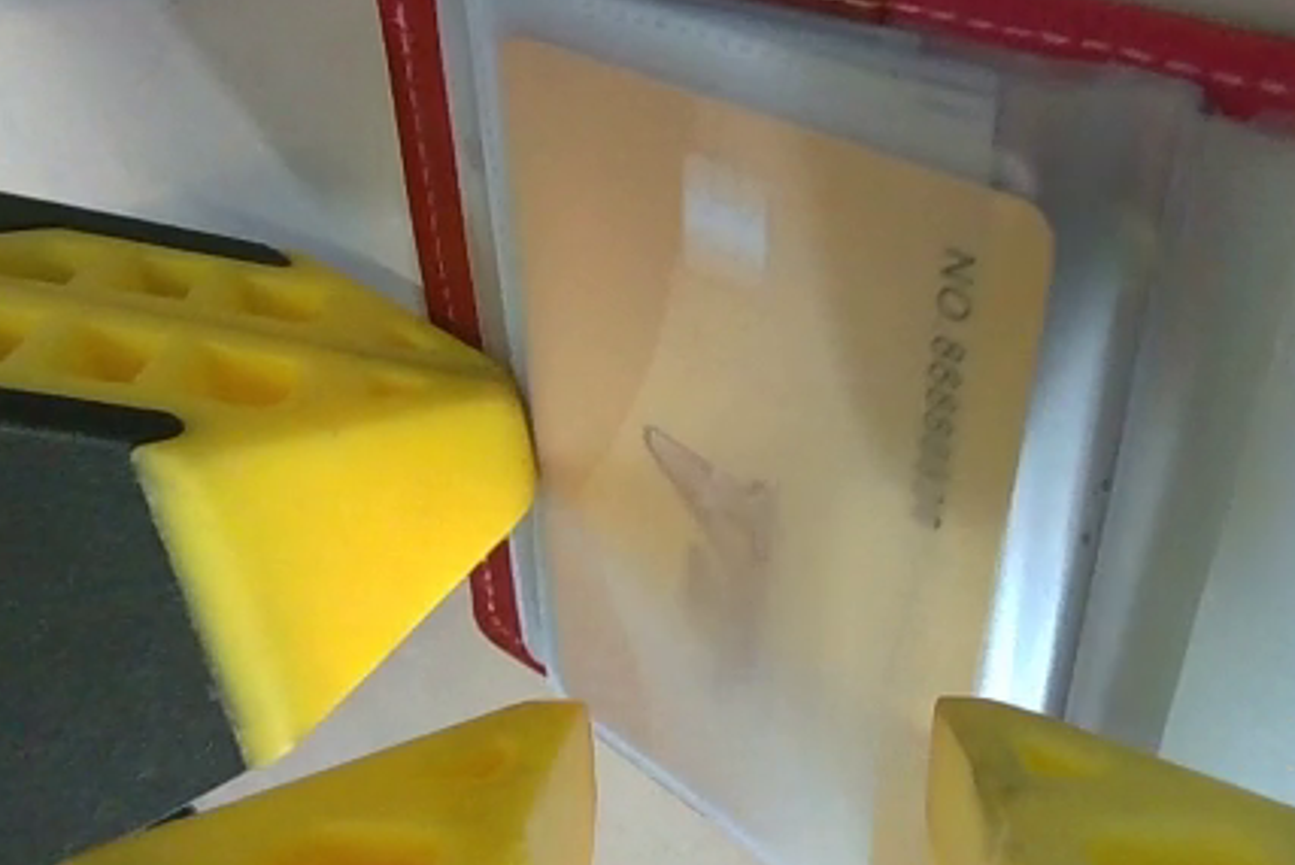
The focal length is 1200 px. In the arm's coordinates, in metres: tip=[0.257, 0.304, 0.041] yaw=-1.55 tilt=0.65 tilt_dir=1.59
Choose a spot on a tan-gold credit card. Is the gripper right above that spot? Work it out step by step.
Tan-gold credit card: at (783, 456)
Spot straight below the gripper: (882, 640)
Error right in the image ≈ -0.012 m
Error up in the image ≈ 0.015 m
Image right, in the arm's axes = (cos(yaw), sin(yaw)) = (cos(-1.55), sin(-1.55)) = (0.021, -1.000)
Image up, in the arm's axes = (-sin(yaw), cos(yaw)) = (1.000, 0.021)
Move = error right · image right + error up · image up = -0.012 · (0.021, -1.000) + 0.015 · (1.000, 0.021) = (0.015, 0.012) m
Goal = tip + move = (0.257, 0.304) + (0.015, 0.012) = (0.272, 0.316) m
Distance to move = √(0.015² + 0.012²) = 0.019 m
Lined up (within 0.02 m)? 0.019 < 0.02, so yes
